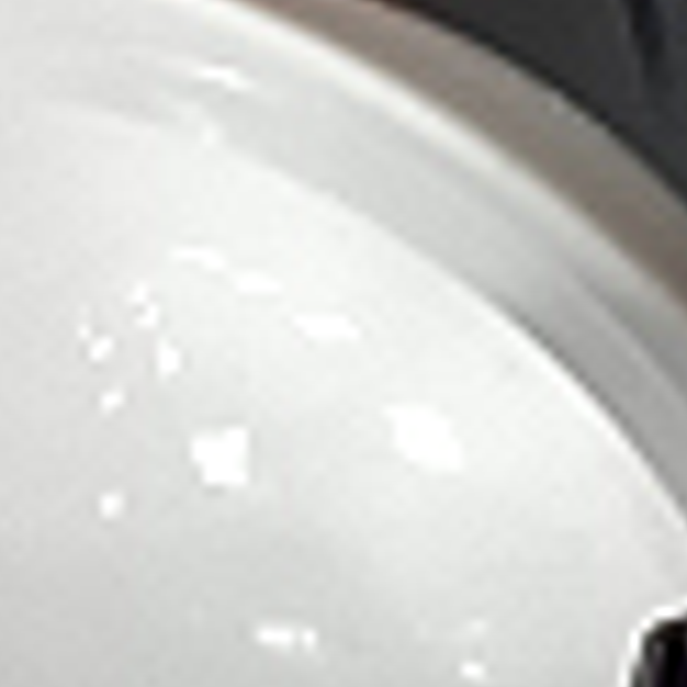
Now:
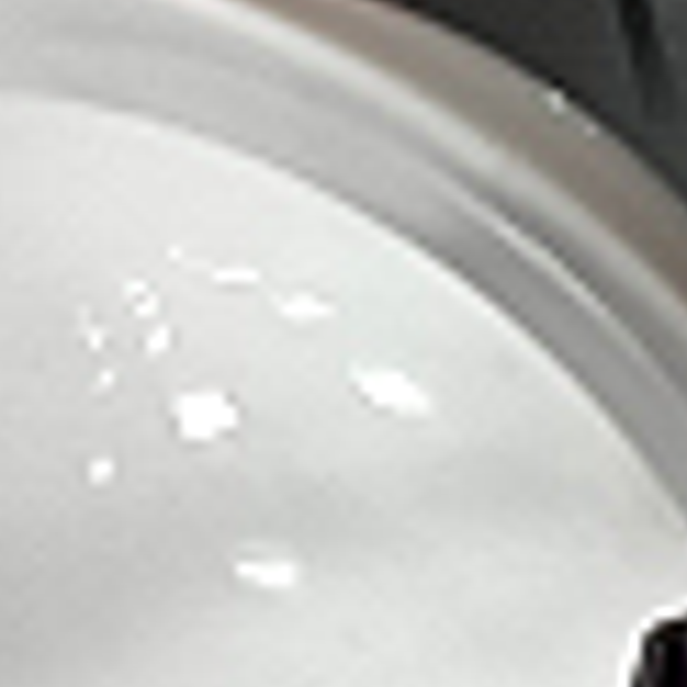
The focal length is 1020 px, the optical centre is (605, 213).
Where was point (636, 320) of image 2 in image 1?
moved
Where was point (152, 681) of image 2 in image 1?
out of view
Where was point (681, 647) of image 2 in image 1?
on the gripper
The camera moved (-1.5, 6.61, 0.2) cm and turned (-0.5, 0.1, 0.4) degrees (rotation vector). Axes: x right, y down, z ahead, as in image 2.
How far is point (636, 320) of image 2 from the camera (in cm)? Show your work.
In image 1: it moved, so can't triangulate
Depth: about 11.0 cm
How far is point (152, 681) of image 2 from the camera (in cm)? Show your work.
In image 1: out of view, so can't triangulate
Depth: about 17.0 cm
